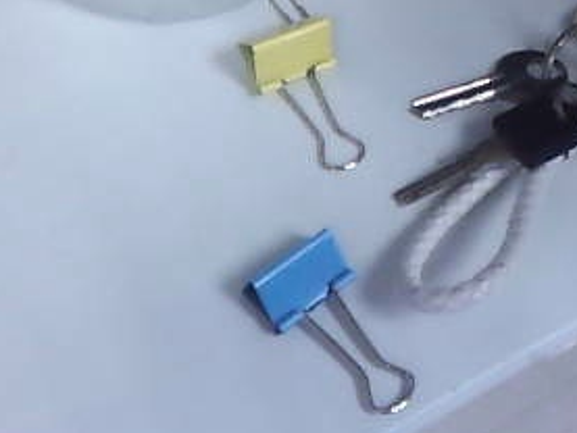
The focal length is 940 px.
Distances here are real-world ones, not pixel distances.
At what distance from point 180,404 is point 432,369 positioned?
64mm

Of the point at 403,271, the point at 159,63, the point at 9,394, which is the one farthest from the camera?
the point at 159,63

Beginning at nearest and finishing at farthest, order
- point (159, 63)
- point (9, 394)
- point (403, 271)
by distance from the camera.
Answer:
point (9, 394) → point (403, 271) → point (159, 63)

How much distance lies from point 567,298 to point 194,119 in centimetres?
11.5

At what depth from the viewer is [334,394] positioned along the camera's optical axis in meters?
0.238

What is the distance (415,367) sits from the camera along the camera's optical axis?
24.3 cm

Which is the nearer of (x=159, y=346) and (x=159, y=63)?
(x=159, y=346)

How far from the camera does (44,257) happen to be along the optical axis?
246 mm

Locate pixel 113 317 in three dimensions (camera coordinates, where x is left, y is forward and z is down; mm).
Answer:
(44, 241, 25)

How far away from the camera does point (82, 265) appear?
0.806ft

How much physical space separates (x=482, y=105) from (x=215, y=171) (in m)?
0.084

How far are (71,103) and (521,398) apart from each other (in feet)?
0.550

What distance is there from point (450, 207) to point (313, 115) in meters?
0.048

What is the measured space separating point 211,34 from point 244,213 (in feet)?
0.198

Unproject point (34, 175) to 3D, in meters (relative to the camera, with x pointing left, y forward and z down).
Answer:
(0.067, 0.256, -0.011)

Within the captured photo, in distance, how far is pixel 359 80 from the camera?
28.2cm

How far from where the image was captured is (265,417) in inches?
9.20

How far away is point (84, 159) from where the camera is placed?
26.0 centimetres

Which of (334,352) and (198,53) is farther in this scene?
(198,53)

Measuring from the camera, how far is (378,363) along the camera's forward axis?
0.796 feet

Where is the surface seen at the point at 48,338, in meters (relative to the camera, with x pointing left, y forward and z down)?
(0.058, 0.237, 0.030)

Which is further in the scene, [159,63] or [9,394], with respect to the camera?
[159,63]

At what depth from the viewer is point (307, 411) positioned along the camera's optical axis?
0.235 meters
